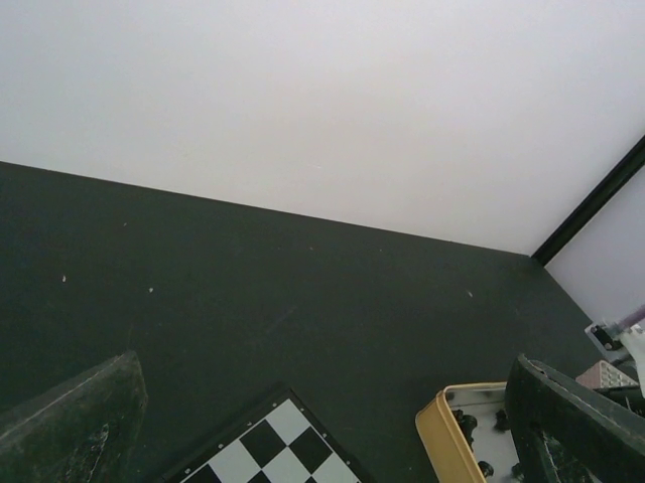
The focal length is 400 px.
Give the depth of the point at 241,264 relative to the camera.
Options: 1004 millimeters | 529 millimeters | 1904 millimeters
529 millimeters
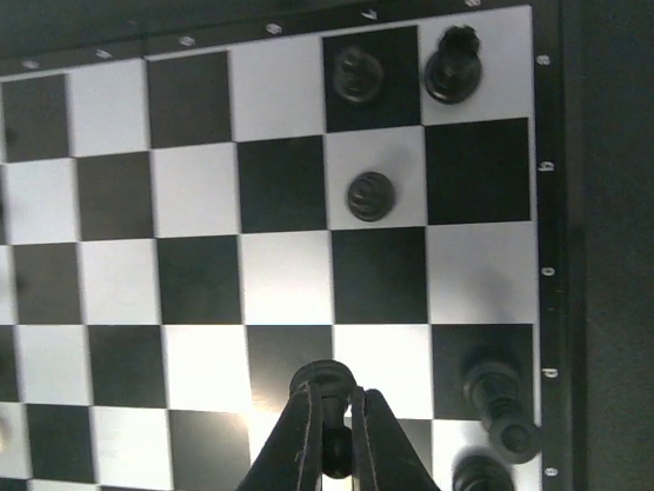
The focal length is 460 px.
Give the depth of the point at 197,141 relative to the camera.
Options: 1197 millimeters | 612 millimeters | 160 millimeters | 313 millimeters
160 millimeters
